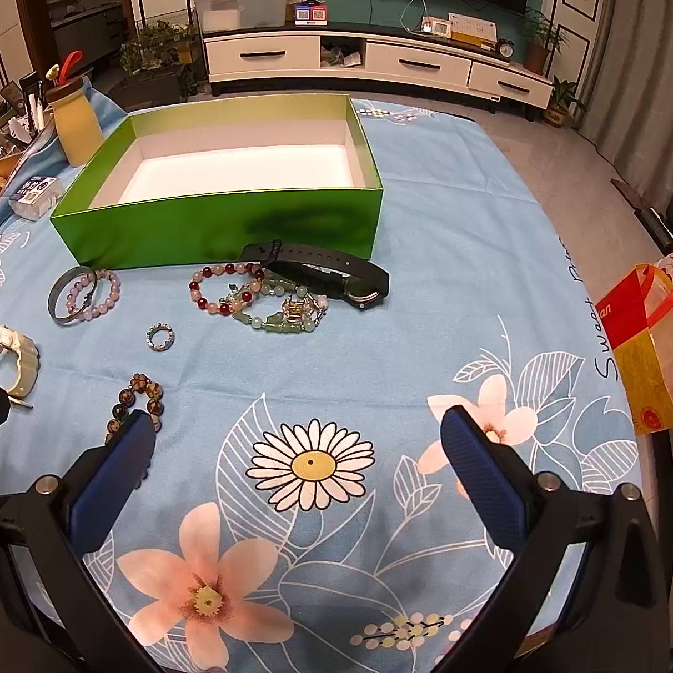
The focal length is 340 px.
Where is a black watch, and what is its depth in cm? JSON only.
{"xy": [362, 288], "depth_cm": 25.4}
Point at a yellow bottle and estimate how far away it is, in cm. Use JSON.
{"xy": [78, 127], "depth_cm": 37.3}
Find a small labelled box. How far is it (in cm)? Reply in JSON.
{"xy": [38, 195], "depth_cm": 32.6}
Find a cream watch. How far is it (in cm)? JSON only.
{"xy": [23, 361], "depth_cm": 20.4}
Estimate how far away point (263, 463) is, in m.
0.19
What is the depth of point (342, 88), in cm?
159.0
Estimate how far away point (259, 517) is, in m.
0.17
